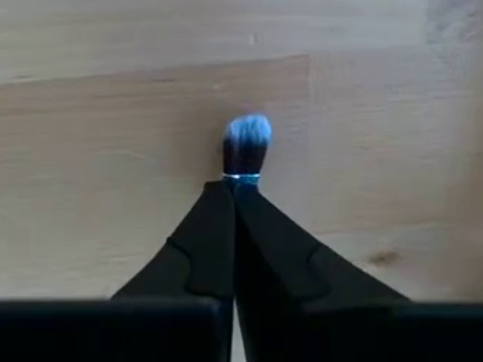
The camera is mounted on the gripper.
lens-to-thin brush at (246, 135) distance: 10.2 centimeters
the thin brush at (246, 135) longest dimension: 1.5 centimeters
